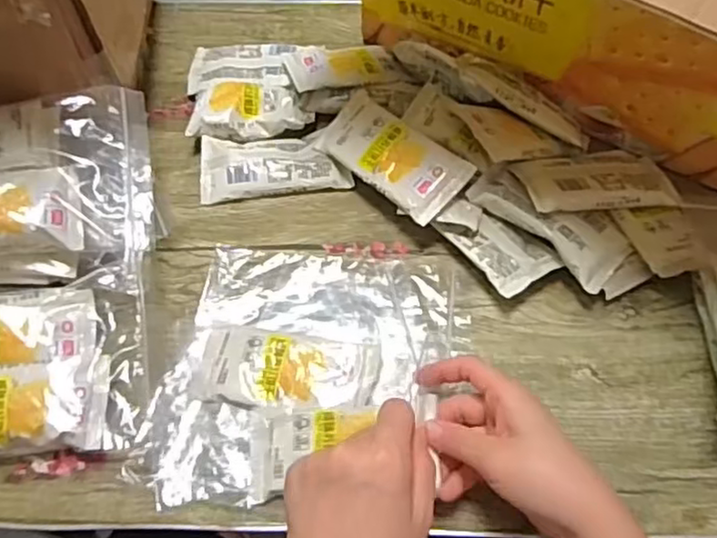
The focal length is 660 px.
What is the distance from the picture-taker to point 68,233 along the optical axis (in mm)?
500

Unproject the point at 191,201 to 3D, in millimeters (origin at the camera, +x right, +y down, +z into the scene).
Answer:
(-152, -62, 603)

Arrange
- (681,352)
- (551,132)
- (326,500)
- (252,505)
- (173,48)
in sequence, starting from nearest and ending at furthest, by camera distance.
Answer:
(326,500)
(252,505)
(681,352)
(551,132)
(173,48)

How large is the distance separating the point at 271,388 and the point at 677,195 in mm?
372

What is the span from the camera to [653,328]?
52.6cm

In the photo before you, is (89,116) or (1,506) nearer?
(1,506)

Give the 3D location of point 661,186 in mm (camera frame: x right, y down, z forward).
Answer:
(255, -69, 557)

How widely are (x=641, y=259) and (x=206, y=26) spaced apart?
502 millimetres

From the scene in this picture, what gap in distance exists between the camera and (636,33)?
514 millimetres

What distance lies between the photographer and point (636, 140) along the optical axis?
0.594m

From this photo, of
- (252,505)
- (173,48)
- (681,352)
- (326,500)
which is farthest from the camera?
(173,48)

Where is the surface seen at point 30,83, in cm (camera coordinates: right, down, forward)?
(-26.2, -14.9, 53.0)

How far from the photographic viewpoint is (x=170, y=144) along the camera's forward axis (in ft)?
2.076

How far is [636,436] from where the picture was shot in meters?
0.480

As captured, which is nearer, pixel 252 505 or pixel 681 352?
pixel 252 505

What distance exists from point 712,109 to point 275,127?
1.212 ft

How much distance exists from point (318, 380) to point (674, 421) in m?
0.263

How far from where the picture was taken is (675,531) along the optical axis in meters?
0.443

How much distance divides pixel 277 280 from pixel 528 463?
10.01 inches

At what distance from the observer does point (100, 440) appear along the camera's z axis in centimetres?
47.8

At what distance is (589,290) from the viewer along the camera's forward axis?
0.519m

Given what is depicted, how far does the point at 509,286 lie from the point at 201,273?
25.6 centimetres

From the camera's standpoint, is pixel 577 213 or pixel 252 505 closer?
pixel 252 505
